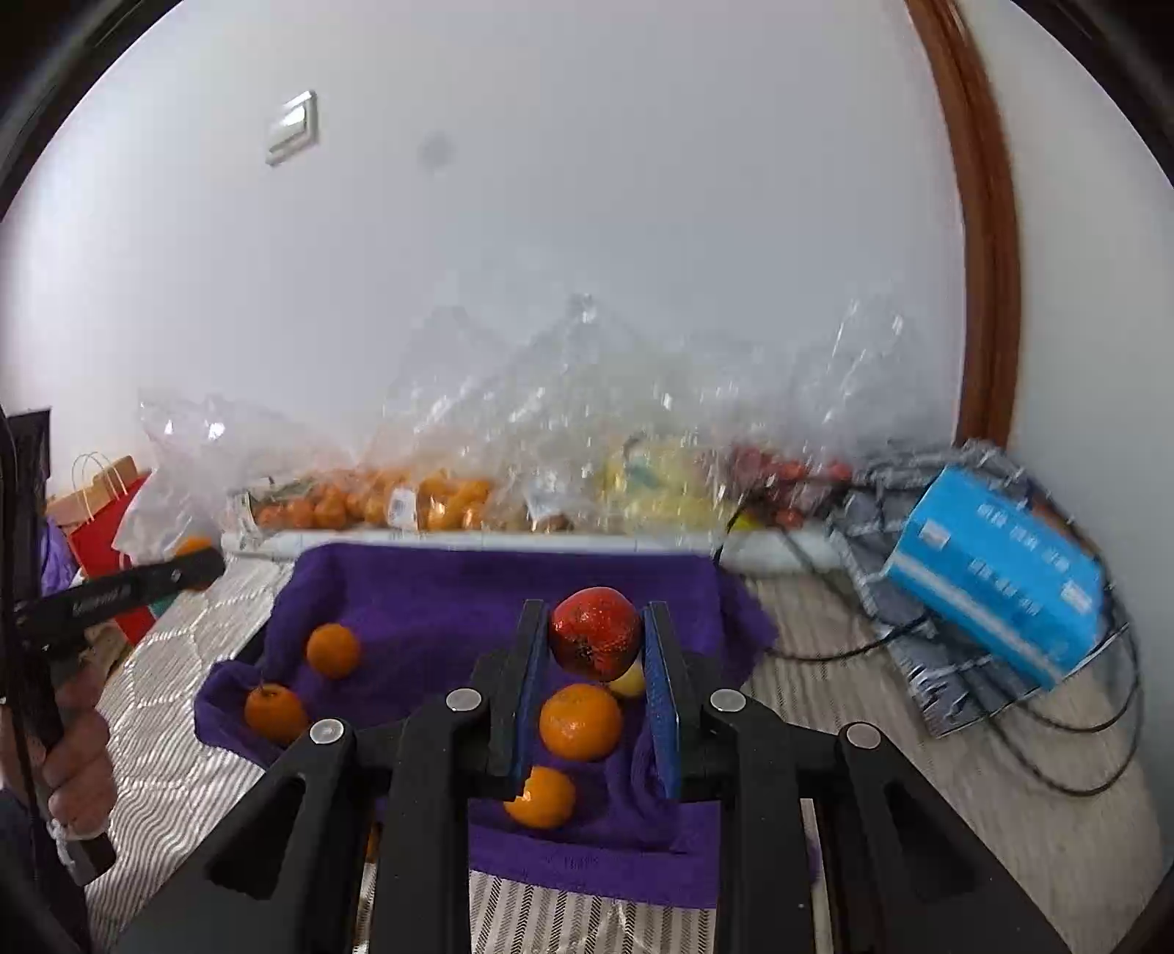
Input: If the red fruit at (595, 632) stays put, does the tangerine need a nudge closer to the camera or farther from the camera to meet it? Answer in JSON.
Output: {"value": "closer"}
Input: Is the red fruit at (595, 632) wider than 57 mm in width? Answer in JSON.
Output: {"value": false}
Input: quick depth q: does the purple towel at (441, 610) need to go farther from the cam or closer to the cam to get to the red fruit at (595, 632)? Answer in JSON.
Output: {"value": "closer"}
